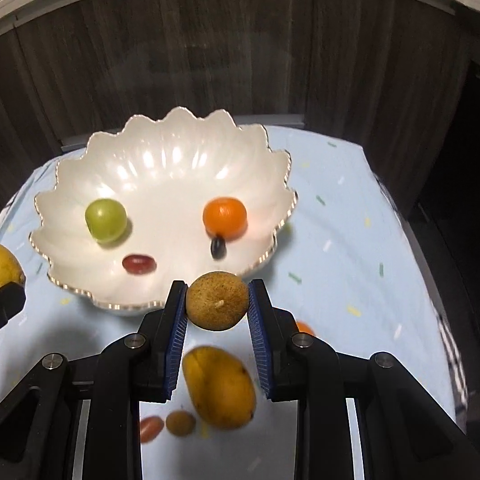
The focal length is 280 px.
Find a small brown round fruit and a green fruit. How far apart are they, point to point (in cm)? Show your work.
Small brown round fruit: at (217, 300), depth ≈ 10.4 cm
Green fruit: at (105, 220), depth ≈ 27.4 cm
Difference across the image ≈ 12.0 cm
Depth difference = 27.4 − 10.4 = 17.0 cm
Total distance = √(difference across the image² + depth difference²) = √(12.0² + 17.0²) = 20.8 cm
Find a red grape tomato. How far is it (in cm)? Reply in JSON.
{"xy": [151, 427], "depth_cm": 16.8}
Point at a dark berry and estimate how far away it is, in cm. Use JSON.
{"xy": [218, 247], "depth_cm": 27.1}
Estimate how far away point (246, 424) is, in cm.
17.4
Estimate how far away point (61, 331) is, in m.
0.235
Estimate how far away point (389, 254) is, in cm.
25.6
